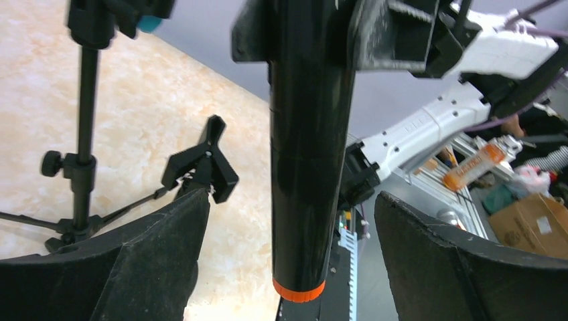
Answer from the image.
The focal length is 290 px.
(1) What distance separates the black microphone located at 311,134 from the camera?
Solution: 12.0 centimetres
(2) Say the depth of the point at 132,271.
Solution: 8.0 centimetres
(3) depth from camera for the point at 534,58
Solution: 36.3 centimetres
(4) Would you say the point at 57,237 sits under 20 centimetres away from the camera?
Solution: No
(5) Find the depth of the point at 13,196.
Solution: 33.4 centimetres
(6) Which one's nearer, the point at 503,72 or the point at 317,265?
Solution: The point at 317,265
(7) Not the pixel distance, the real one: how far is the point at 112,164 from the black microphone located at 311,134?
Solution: 40.2 centimetres
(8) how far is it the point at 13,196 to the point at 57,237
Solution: 7.3 centimetres
